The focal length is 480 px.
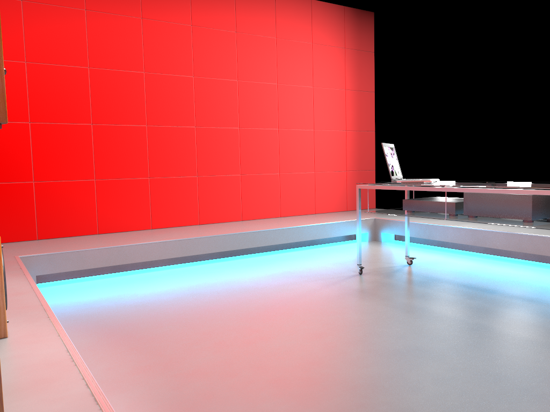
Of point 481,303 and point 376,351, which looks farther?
point 481,303

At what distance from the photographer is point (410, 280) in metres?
3.36

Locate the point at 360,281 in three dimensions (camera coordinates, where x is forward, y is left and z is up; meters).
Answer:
(3.37, -0.60, -0.54)

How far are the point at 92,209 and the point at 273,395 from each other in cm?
314

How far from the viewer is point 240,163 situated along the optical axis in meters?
5.12

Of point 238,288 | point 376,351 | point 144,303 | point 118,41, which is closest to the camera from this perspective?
point 376,351

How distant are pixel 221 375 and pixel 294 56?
4.27 meters

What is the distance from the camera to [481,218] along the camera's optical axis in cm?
293

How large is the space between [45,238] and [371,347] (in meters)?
3.14

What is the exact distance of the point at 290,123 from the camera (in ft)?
17.8

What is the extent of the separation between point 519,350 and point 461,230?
2277 mm

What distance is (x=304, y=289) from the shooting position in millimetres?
3187

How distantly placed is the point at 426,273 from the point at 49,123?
3.35 meters

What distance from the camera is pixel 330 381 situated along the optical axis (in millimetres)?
1829

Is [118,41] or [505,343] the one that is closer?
[505,343]

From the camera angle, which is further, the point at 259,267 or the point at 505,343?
the point at 259,267

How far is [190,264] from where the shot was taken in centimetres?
412

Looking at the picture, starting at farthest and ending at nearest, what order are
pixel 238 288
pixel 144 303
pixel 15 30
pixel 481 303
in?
pixel 15 30, pixel 238 288, pixel 144 303, pixel 481 303

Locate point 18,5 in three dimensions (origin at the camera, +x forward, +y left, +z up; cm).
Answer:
(392, 211, 165)

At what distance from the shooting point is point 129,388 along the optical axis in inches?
71.2

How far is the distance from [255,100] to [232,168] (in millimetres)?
797

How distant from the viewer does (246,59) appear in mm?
5087

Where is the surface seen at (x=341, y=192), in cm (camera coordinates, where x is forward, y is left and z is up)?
(591, -82, 17)
